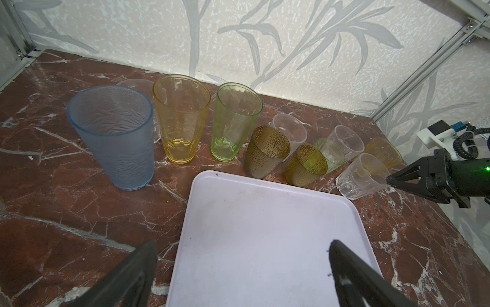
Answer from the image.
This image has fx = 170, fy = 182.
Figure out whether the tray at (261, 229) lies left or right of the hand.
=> right
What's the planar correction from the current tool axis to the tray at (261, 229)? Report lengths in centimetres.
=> right by 3.2 cm and down by 17.5 cm
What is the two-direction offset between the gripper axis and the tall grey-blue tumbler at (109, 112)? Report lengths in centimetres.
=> left by 18.8 cm and up by 2.6 cm
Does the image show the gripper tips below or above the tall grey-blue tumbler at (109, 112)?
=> below
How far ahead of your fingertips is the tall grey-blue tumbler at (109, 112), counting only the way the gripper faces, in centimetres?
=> 17.6 cm
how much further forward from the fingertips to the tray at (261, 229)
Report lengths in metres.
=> 0.162 m
